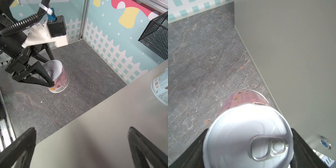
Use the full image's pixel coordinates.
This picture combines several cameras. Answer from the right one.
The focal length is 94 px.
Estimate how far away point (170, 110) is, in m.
0.342
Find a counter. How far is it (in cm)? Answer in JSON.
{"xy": [186, 75], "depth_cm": 38.0}
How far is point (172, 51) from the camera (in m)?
0.397
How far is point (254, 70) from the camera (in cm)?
42.6
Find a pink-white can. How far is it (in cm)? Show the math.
Pixel: (248, 135)
Opposite edges: (208, 128), (290, 128)
Apparent span = 290 - 208 = 82 px
Real span ≈ 6.6 cm
Depth = focal length × real span / apparent span = 94 × 6.6 / 82 = 7.6 cm
